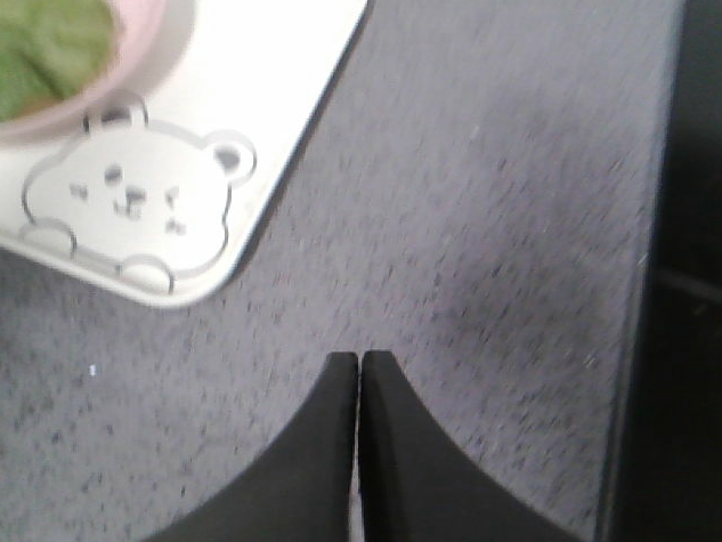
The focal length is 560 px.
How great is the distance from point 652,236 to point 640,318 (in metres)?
0.055

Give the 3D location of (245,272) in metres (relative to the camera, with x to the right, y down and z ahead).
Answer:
(-0.062, 0.000, 0.301)

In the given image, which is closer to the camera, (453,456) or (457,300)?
(453,456)

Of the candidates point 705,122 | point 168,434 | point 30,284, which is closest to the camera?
point 168,434

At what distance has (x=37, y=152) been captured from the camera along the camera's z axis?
0.316 metres

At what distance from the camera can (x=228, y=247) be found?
0.304 meters

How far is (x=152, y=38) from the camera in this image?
0.325 m

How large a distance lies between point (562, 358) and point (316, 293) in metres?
0.133

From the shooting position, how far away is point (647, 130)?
366mm

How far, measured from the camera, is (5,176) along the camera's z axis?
1.010 ft

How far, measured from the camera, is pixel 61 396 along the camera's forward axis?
26.8 centimetres

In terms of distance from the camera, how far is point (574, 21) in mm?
400

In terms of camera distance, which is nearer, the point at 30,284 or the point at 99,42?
the point at 30,284

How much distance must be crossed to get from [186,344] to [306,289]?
2.60 inches

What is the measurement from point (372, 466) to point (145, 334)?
0.221 meters

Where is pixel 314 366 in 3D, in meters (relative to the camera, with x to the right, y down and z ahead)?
(-0.023, 0.048, 0.285)

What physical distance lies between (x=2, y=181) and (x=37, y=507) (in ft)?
0.559

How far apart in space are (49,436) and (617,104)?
0.381 metres

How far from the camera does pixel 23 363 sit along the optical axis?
0.893ft

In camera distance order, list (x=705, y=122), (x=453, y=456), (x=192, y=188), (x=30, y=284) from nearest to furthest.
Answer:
(x=453, y=456) < (x=30, y=284) < (x=192, y=188) < (x=705, y=122)

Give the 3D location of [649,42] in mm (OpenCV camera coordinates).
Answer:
(206, -163, 399)

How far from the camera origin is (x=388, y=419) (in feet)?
0.289

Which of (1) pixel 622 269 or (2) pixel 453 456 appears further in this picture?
(1) pixel 622 269
